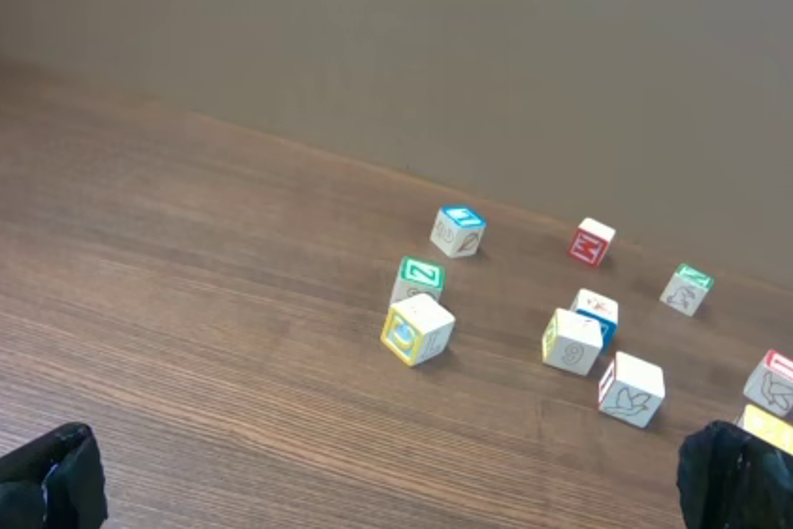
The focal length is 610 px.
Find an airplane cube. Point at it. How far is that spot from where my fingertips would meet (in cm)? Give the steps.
Where the fingertips would meet: pixel (396, 455), depth ≈ 9.5 cm
Airplane cube: pixel (633, 379), depth ≈ 37.4 cm
Ahead = object depth - fingertip depth = 37.4 - 9.5 = 27.9 cm
Right of the fingertips ≈ 14.2 cm
Down from the fingertips ≈ 5.3 cm
Total distance = √(ahead² + right² + down²) = √(27.9² + 14.2² + 5.3²) = 31.8 cm
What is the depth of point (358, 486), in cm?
29.3
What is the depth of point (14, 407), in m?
0.280
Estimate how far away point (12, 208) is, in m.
0.411
